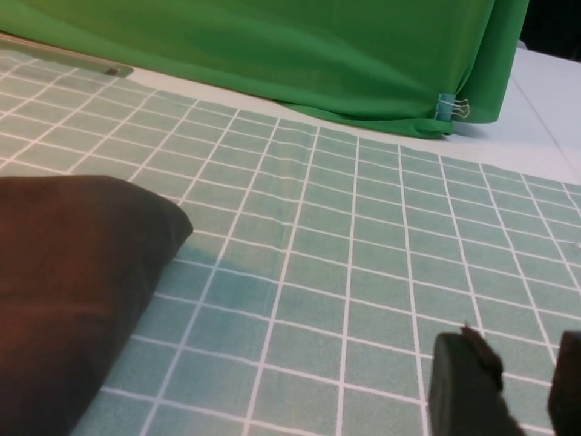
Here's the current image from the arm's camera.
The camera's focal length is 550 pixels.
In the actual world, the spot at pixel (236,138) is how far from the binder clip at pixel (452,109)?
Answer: 9.9 inches
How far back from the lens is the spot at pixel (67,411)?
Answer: 9.4 inches
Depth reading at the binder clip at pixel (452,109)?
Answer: 24.1 inches
